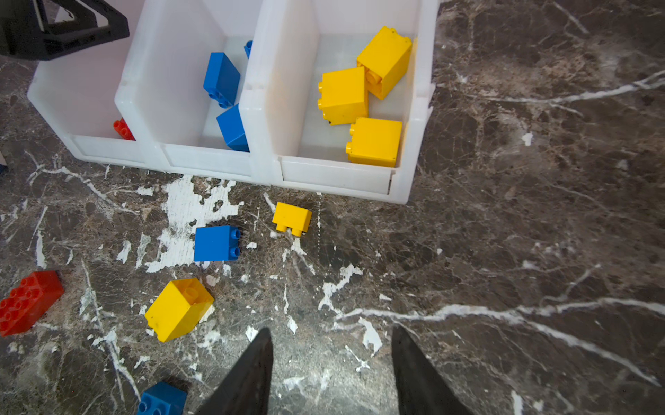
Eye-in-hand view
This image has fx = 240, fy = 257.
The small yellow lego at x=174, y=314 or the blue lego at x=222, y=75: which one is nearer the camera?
The small yellow lego.
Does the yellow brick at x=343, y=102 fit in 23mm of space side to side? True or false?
False.
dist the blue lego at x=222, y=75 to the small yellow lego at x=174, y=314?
~222mm.
